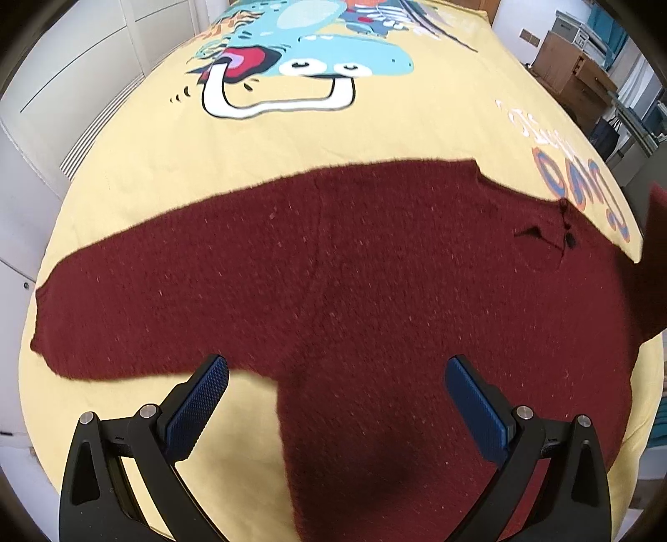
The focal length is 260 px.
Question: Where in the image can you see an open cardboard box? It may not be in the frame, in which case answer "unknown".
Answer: unknown

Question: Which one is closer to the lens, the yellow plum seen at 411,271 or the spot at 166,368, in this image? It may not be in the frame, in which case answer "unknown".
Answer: unknown

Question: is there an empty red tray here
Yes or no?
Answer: no

